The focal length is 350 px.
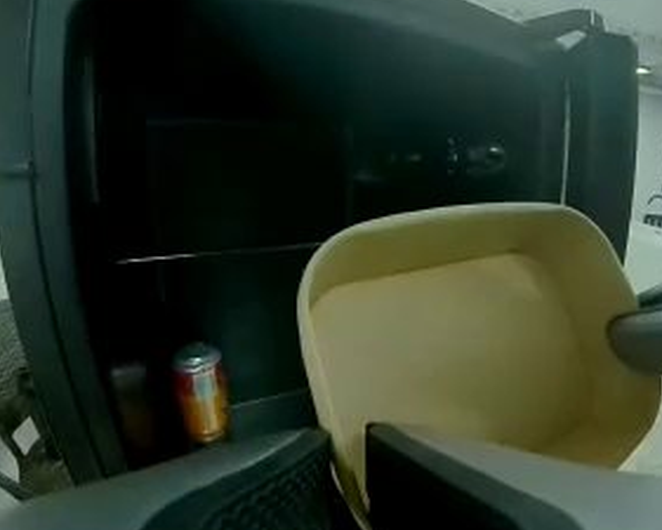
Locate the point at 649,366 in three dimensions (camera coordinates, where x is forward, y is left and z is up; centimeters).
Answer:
(12.5, -14.3, -4.6)

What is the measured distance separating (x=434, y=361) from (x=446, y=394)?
0.051 feet

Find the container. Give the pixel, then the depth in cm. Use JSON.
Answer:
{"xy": [488, 345], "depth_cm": 15.4}

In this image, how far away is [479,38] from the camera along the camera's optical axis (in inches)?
7.92

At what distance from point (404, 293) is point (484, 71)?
0.202 metres

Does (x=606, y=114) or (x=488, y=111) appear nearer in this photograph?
(x=606, y=114)

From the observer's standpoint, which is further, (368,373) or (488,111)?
(488,111)

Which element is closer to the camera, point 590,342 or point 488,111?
point 590,342

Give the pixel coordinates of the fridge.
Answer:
(241, 159)

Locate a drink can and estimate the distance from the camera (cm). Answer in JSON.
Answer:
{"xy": [199, 392], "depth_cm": 39.0}

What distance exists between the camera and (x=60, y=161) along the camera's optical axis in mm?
128

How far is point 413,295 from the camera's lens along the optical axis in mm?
151

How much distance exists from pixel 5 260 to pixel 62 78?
8.2 centimetres

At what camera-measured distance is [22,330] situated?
0.439ft

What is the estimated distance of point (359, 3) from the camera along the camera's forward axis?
16.3cm

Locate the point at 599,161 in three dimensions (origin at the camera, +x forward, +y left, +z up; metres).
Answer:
(0.228, -0.206, 0.079)

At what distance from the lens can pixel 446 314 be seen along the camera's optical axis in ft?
0.501

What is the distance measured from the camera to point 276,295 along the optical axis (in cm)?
50.3

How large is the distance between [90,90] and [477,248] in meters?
0.201

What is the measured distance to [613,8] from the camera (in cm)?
264.9
